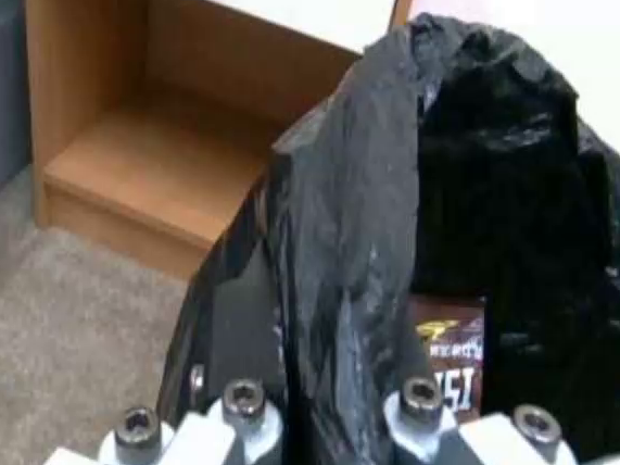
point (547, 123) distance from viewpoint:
0.190 m
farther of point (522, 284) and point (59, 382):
point (59, 382)
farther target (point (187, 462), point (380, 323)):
point (380, 323)
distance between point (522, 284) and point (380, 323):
0.142 m
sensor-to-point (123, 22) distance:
0.752 m
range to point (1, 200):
0.666 m
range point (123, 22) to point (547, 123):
0.692 m
